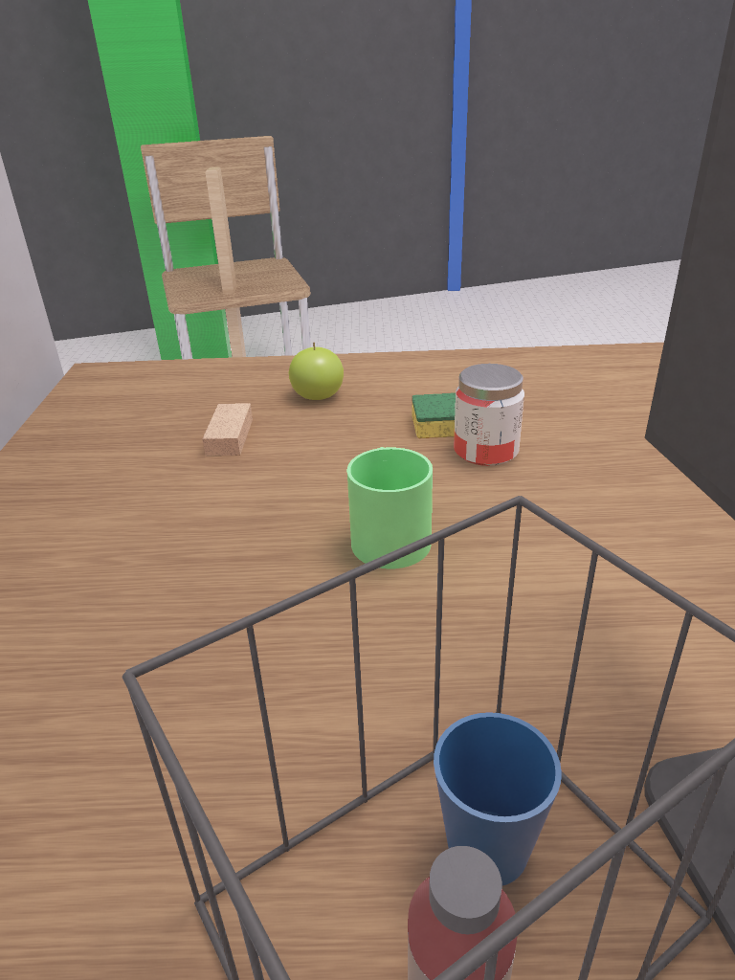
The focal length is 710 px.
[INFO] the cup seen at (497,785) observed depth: 42.4 cm
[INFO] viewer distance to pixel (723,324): 43.1 cm
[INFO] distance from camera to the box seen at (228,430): 82.3 cm
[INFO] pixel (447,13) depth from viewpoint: 298.1 cm
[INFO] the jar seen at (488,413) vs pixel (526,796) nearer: pixel (526,796)
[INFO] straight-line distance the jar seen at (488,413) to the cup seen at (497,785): 41.1 cm
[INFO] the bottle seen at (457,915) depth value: 28.4 cm
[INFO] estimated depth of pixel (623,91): 336.6 cm
